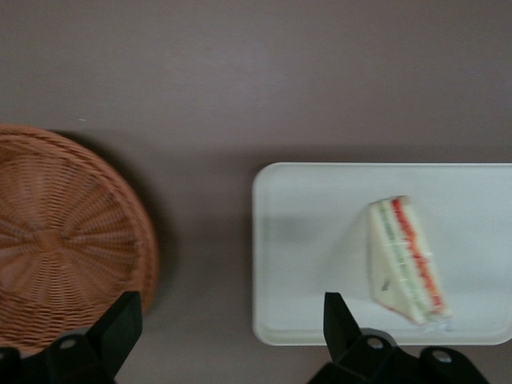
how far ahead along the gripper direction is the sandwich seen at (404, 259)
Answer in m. 0.183 m.
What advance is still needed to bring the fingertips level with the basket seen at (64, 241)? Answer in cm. 23.3 cm.
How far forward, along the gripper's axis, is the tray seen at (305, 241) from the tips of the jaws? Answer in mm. 243 mm.
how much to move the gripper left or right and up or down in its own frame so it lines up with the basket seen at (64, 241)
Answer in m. 0.238 m left; 0.045 m down.
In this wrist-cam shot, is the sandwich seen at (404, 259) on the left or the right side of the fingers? Right.
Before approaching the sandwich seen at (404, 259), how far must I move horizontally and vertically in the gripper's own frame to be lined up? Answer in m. 0.181 m right; 0.051 m down.
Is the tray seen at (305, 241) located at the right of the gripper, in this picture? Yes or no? Yes.
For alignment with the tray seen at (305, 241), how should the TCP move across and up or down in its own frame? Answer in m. 0.076 m right; 0.048 m down.
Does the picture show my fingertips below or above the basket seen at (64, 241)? Below.
